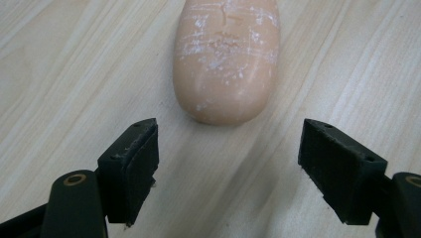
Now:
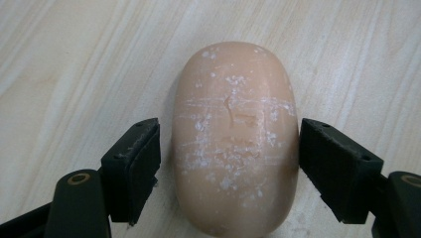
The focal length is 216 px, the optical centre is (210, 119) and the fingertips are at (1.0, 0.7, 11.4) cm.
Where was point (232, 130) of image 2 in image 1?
[223, 27]
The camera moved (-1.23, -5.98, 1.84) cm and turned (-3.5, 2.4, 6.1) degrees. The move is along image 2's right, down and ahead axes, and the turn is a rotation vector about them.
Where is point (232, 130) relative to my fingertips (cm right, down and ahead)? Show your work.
Match in image 1: (223, 27)
Lens distortion: small
With the camera's turn undone = (223, 27) rotated by (3.5, -2.4, -6.1) degrees = (203, 11)
Shift in y = 11 - 130 = -119 px
Pixels from centre = 11 - 119 = -108 px
Depth = (focal length · move down - pixels from centre · move ahead) / shift = (216 · (-5.98) - (-108) · 1.84) / (-119) = (-1291.68 - (-198.72)) / (-119) = -1092.96 / (-119) = 9.2 cm
Right of the camera = (x - centre x) · depth / focal length = (232 - 210) · 9.2 / 216 = 0.9 cm
Down from the camera = (y - centre y) · depth / focal length = (130 - 119) · 9.2 / 216 = 0.5 cm
Offset = (right, down, depth) - fingertips = (0.9, 0.5, 9.2) - (1.0, 0.7, 11.4) = (-0.1, -0.2, -2.2) cm
Between the fingers? yes
